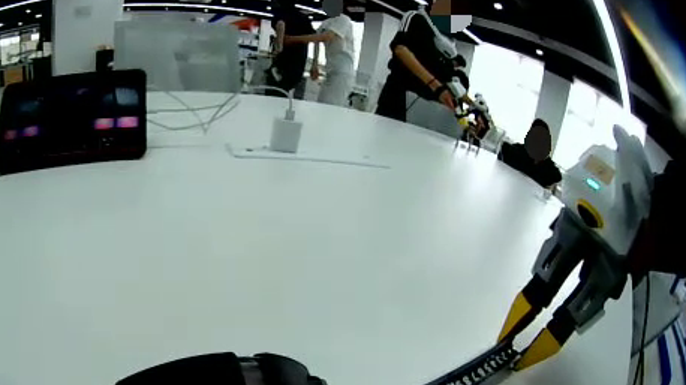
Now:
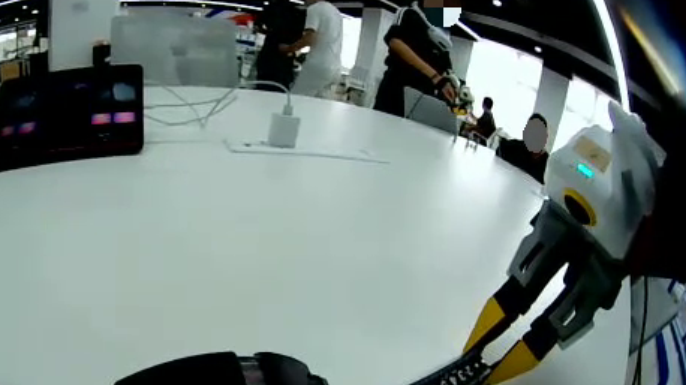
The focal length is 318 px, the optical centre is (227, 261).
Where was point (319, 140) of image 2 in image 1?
[321, 144]
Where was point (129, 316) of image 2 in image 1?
[131, 319]
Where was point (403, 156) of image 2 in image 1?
[405, 161]
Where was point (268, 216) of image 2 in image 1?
[270, 221]
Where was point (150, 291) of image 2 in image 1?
[152, 294]
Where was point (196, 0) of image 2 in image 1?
[199, 5]
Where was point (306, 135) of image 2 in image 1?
[308, 140]
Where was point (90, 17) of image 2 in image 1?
[93, 21]
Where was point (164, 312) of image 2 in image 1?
[165, 315]
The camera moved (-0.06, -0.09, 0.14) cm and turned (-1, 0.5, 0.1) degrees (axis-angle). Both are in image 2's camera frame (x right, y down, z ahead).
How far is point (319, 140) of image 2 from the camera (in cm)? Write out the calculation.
In image 1: (321, 144)
Lens distortion: too large to triangulate
Estimated depth ≈ 55.4 cm
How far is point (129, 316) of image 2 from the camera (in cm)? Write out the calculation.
In image 1: (131, 319)
Lens distortion: small
Without the rotation = (131, 319) rotated by (1, -0.5, -0.1) degrees = (128, 314)
Disparity in y = 314 − 316 = -2 px, too small to triangulate
Estimated depth ≈ 19.4 cm
